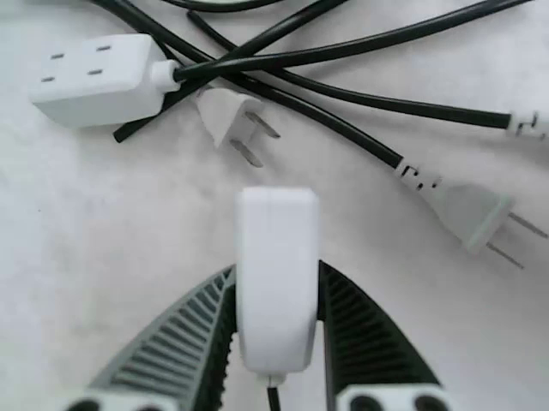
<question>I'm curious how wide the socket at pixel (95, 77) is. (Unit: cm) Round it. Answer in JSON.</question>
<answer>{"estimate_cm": 3}</answer>
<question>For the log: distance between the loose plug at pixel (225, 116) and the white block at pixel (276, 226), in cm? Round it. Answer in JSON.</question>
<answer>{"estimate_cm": 7}</answer>
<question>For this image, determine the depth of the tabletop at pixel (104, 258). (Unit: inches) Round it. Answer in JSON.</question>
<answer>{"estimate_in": 7}</answer>
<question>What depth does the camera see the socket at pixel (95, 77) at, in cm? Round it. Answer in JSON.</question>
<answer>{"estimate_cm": 15}</answer>
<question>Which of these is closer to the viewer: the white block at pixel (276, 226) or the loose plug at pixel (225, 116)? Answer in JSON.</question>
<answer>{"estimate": "white block"}</answer>
